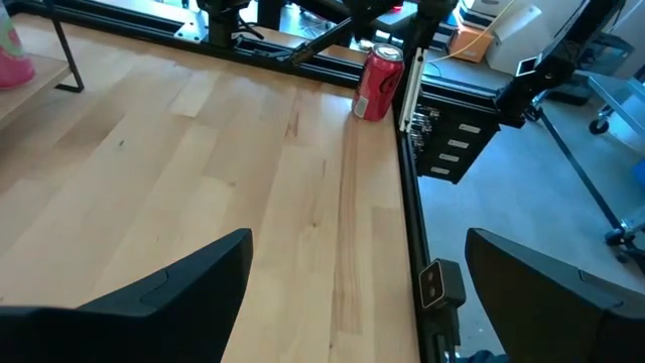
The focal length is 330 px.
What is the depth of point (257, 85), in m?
0.60
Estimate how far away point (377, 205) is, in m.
0.47
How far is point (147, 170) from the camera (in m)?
0.42
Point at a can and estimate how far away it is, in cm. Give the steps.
Pixel: (384, 66)
Edges: (366, 119), (391, 46)
Apparent span = √((391 − 366)² + (119 − 46)²) = 77 px
Actual span ≈ 12.6 cm
Distance from the camera = focal length × actual span / apparent span = 330 × 12.6 / 77 = 54.0 cm
